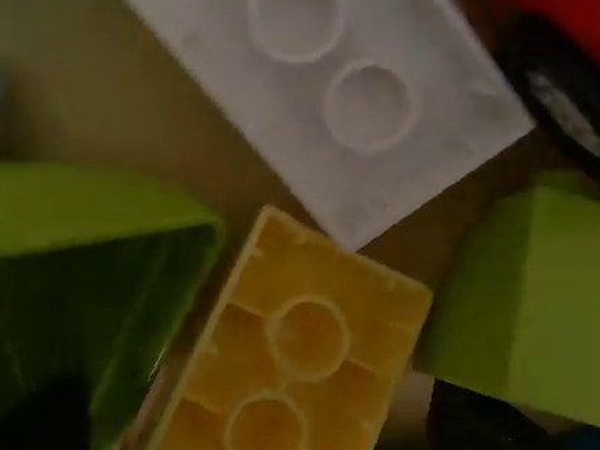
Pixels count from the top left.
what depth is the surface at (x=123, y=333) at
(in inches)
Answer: About 3.6 in
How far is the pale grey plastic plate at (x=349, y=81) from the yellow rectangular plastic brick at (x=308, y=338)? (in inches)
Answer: About 1.7 in
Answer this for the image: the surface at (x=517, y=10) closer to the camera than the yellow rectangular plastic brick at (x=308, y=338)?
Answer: Yes
